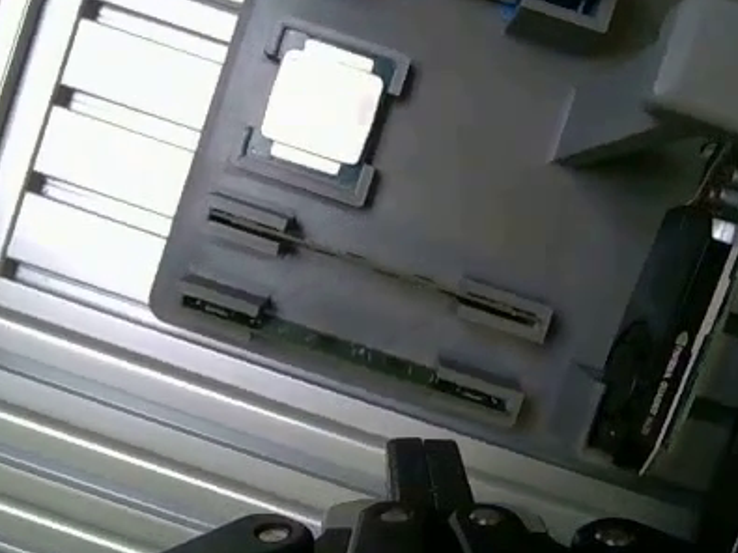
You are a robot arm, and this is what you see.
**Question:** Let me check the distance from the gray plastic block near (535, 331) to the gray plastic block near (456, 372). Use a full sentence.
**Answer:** The gray plastic block near (535, 331) and the gray plastic block near (456, 372) sit about 3.5 centimetres from each other.

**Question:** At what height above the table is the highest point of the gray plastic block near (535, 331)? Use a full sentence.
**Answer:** The top of the gray plastic block near (535, 331) is 3.0 centimetres above the table.

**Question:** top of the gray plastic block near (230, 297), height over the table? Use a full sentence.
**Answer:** The top of the gray plastic block near (230, 297) is 3.1 centimetres above the table.

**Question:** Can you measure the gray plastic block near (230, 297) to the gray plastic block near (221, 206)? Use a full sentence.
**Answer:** From the gray plastic block near (230, 297) to the gray plastic block near (221, 206) it is 3.6 centimetres.

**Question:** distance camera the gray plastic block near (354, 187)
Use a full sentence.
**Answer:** The z-distance from the camera to the gray plastic block near (354, 187) is 30.1 centimetres.

